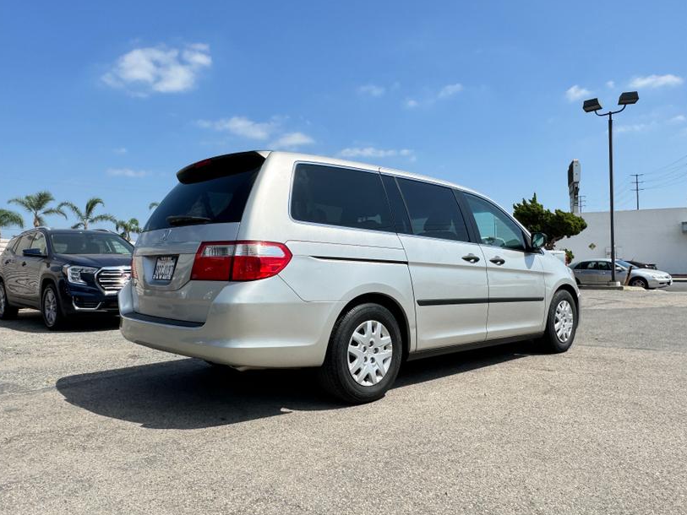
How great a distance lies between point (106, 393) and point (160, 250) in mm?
1325

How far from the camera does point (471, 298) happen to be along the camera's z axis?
16.0ft

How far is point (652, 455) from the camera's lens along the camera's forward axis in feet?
9.67

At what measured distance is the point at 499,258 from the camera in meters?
5.31

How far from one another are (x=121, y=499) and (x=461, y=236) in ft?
11.6

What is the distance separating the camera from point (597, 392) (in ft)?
14.2

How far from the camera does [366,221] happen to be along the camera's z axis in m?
4.17

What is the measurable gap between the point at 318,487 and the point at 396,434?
2.85ft

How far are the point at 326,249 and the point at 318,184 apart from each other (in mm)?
535

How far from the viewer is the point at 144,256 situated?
4245 mm

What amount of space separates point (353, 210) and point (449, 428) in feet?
5.51

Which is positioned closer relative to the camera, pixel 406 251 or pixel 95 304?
pixel 406 251

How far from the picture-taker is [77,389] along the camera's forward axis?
4.49 meters

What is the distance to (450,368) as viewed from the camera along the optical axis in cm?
539

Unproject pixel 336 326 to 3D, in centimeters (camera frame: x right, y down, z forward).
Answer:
(-5, 47, 378)

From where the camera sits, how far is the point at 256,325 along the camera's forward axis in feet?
11.2

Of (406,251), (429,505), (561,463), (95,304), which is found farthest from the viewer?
(95,304)

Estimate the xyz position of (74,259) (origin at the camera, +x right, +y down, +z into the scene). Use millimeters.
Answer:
(-4056, 33, 8295)

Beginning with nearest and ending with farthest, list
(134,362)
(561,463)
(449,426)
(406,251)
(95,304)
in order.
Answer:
1. (561,463)
2. (449,426)
3. (406,251)
4. (134,362)
5. (95,304)

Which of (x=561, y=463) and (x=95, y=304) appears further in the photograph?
(x=95, y=304)

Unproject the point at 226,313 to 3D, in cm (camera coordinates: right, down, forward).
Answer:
(-73, 35, 341)

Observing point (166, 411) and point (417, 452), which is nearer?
point (417, 452)

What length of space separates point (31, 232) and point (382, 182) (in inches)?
316
